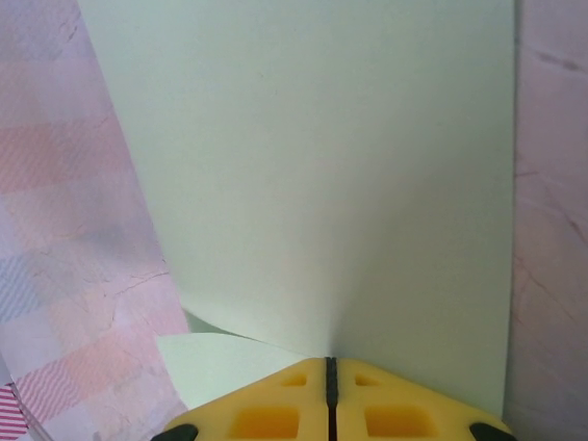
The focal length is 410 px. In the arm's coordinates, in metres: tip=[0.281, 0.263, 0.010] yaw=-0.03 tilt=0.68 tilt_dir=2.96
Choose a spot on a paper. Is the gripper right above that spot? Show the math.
Paper: at (315, 121)
Going straight down, the gripper lands at: (338, 375)
Offset right in the picture: about -0.004 m
Offset up in the picture: about 0.057 m
Picture right, in the arm's axes = (cos(yaw), sin(yaw)) = (cos(-0.03), sin(-0.03)) = (1.000, -0.030)
Picture up, in the arm's axes = (-sin(yaw), cos(yaw)) = (0.030, 1.000)
Move = offset right * picture right + offset up * picture up = -0.004 * (1.000, -0.030) + 0.057 * (0.030, 1.000) = (-0.002, 0.057) m
Target = tip + move = (0.281, 0.263) + (-0.002, 0.057) = (0.279, 0.320) m
Length of the move = sqrt((-0.002)^2 + 0.057^2) = 0.057 m
Lined up (within 0.02 m)? 0.057 >= 0.02, so no
